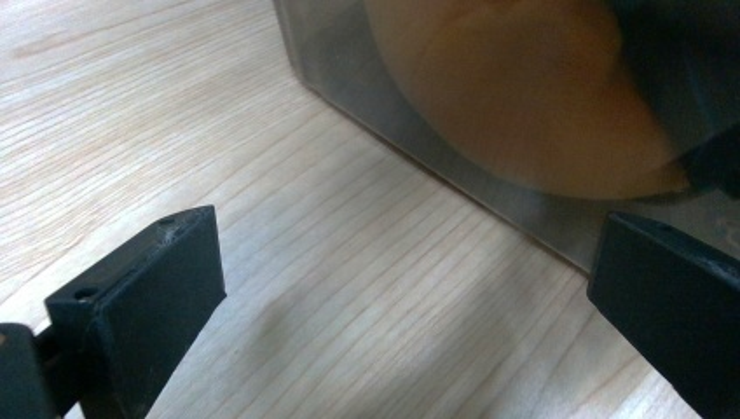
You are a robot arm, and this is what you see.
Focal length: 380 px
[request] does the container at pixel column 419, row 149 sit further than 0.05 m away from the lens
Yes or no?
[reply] yes
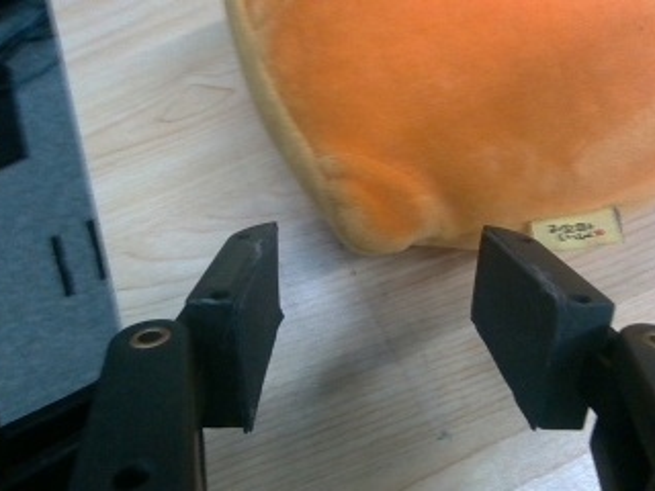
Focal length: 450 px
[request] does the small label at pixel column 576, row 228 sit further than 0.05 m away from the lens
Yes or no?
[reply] yes
